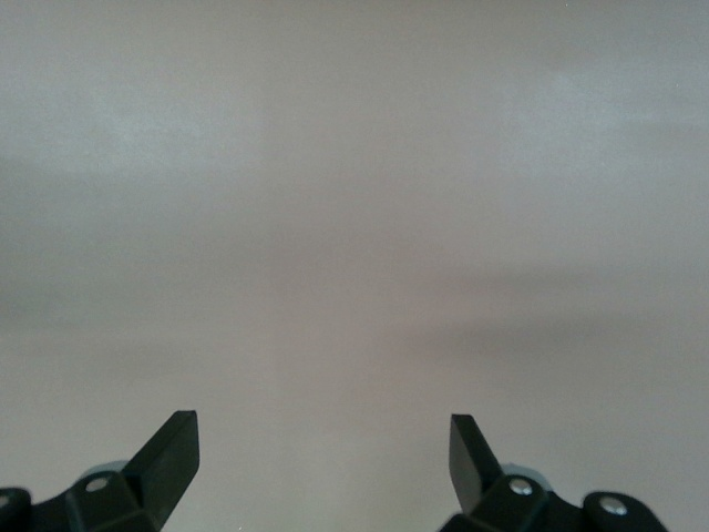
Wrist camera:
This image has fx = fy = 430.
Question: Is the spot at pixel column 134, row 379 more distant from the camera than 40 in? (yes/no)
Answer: no

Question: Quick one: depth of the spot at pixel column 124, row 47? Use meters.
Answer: The depth is 0.495 m.

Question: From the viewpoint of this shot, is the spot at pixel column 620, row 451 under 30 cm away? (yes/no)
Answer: no

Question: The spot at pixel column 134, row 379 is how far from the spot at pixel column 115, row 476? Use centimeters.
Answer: approx 51.5 cm

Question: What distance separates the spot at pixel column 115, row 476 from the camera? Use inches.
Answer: About 4.4 in.

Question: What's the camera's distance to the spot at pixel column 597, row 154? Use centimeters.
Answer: I'd say 53.6 cm.

